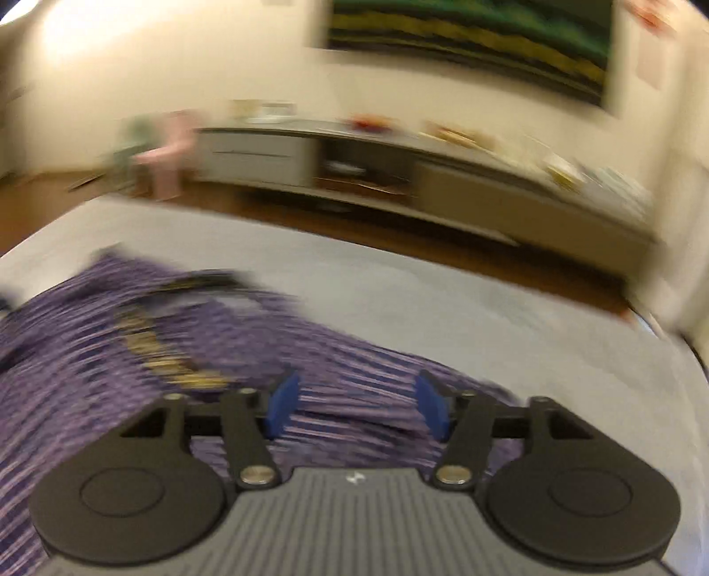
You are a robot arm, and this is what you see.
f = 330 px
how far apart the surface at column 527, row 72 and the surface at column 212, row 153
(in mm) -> 1537 millimetres.
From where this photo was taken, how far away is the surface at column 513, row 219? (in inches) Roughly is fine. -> 48 inches.
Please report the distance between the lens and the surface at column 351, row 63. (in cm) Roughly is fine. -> 132 centimetres.
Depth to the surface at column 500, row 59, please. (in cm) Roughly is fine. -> 106 centimetres.
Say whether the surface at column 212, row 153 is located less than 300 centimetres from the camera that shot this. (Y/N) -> Y.
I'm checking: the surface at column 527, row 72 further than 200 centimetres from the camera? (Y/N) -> N.
